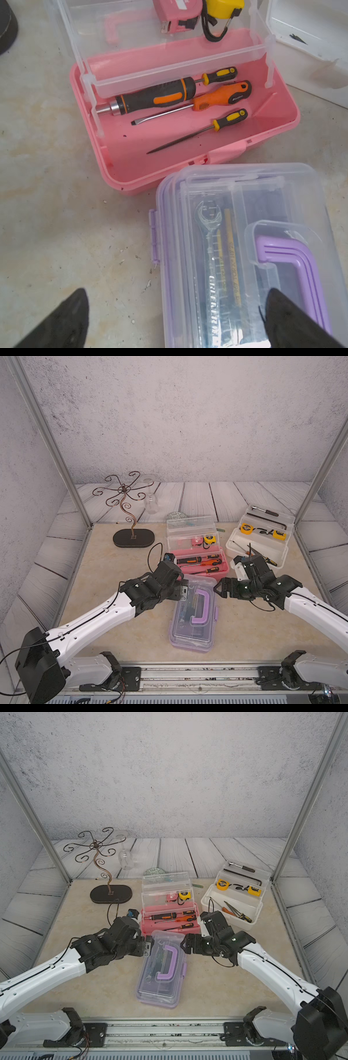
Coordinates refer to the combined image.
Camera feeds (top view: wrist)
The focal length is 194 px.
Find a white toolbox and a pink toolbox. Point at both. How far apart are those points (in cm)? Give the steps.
White toolbox: pixel (338, 75), depth ≈ 30.5 cm
Pink toolbox: pixel (127, 163), depth ≈ 27.4 cm
Offset across the image ≈ 35.0 cm
Depth offset = 30.5 − 27.4 = 3.1 cm
Total distance = √(offset across the image² + depth offset²) = √(35.0² + 3.1²) = 35.1 cm
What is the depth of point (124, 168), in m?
0.271
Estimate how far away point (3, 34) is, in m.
0.266
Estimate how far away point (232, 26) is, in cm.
25.9
